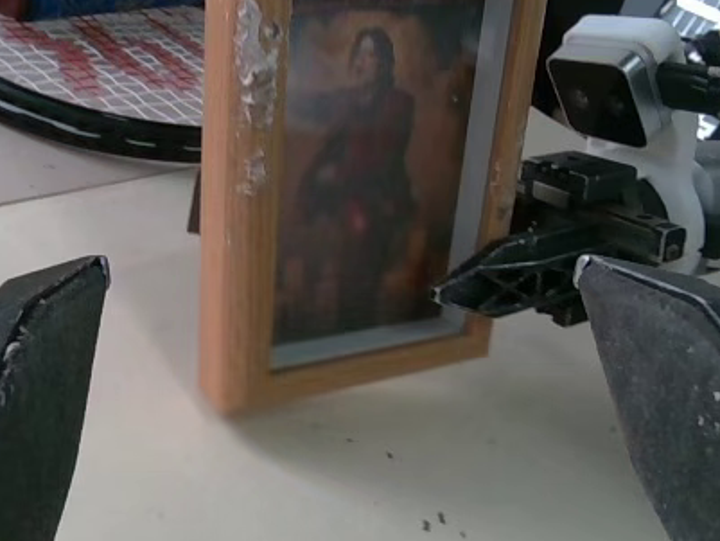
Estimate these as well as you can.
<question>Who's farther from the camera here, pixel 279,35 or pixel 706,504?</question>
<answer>Pixel 279,35</answer>
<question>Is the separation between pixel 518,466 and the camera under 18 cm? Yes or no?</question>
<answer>No</answer>
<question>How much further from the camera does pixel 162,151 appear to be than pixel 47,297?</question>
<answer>Approximately 26.0 cm</answer>
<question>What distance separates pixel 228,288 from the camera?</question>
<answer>Approximately 21.9 cm</answer>
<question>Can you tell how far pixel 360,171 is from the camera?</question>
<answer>Approximately 24.5 cm</answer>
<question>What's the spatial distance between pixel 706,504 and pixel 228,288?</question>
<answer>Approximately 16.2 cm</answer>
